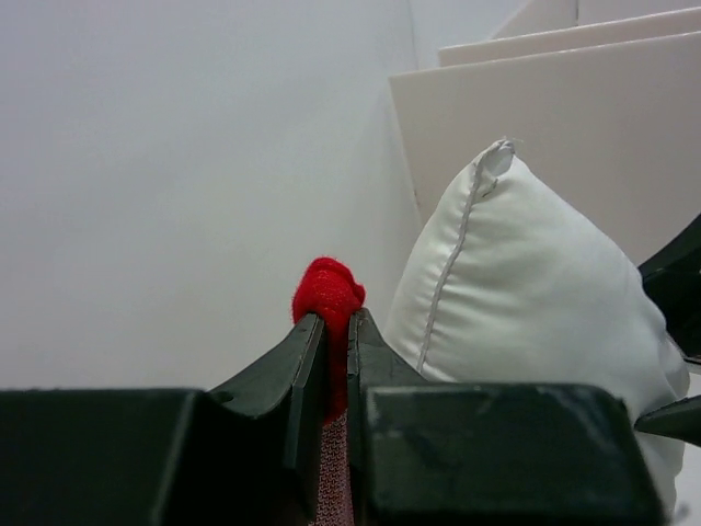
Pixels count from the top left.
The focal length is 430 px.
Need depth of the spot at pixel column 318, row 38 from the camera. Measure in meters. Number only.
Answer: 0.662
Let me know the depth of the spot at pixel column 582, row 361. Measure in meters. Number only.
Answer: 0.253
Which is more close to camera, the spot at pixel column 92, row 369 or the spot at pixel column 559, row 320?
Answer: spot at pixel column 559, row 320
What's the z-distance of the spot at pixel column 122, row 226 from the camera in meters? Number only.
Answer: 0.464
